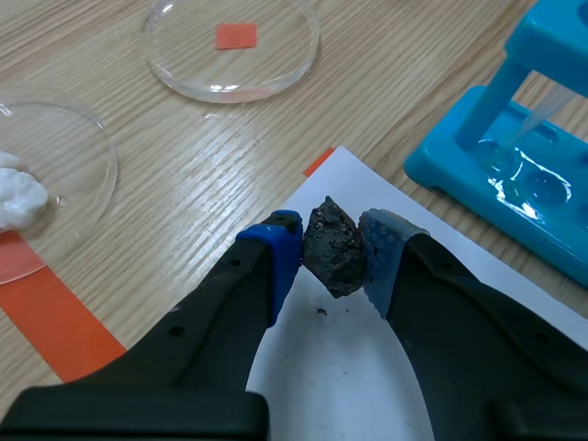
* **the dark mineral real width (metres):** 0.029
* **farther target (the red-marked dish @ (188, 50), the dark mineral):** red-marked dish
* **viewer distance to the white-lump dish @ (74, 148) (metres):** 0.160
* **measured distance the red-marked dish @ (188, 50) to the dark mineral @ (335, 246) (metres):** 0.137
